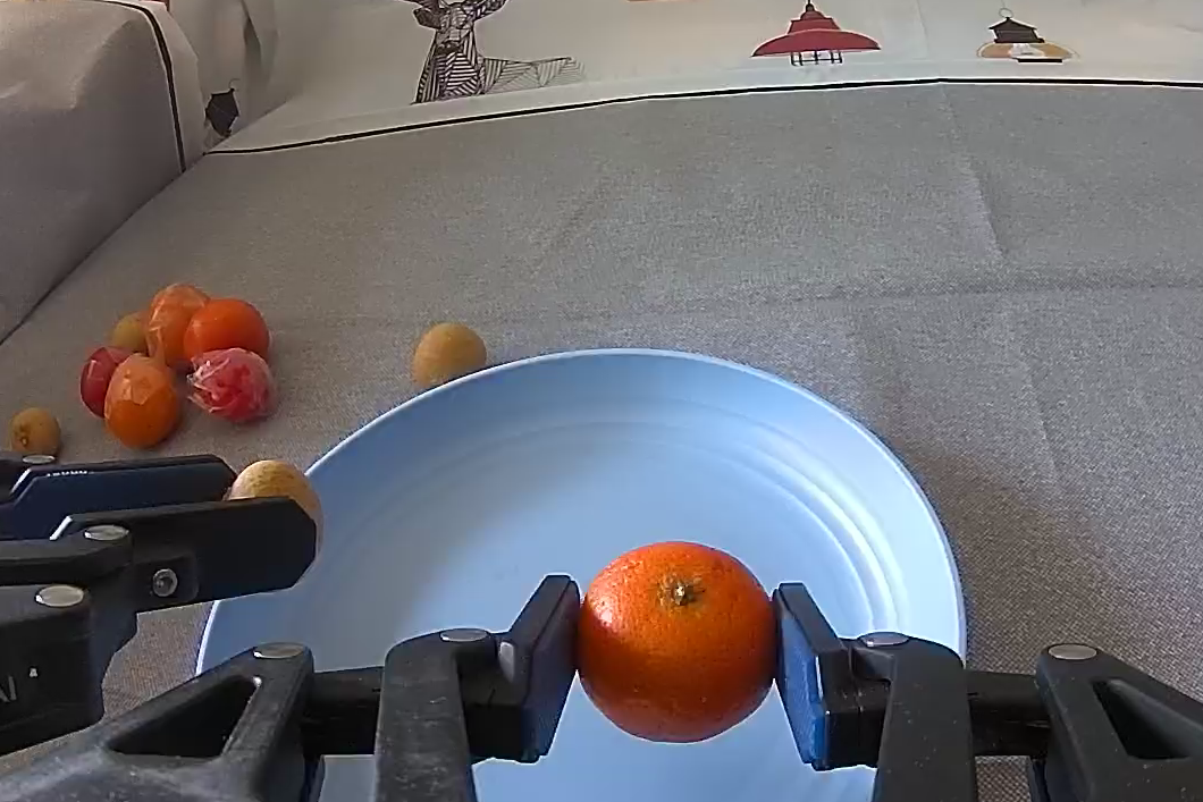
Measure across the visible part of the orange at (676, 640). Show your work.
Actual size: about 3.2 cm
Edge pixels: (676, 541), (676, 741)
Apparent size = 741 - 541 = 200 px
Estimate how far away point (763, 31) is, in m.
0.53
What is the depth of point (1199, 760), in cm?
6.1
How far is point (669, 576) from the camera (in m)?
0.13
